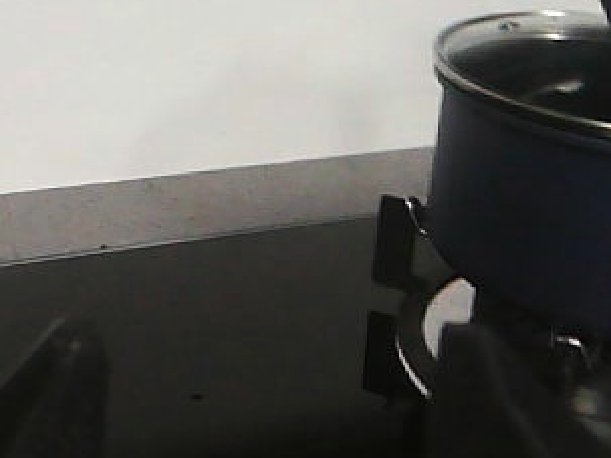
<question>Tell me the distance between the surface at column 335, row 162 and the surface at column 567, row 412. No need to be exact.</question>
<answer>59 centimeters</answer>
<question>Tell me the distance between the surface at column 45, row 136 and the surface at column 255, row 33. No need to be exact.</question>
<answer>14 centimeters</answer>
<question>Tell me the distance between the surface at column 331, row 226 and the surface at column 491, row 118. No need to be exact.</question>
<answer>22 centimeters</answer>
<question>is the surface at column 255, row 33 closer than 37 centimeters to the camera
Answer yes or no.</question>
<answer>No</answer>
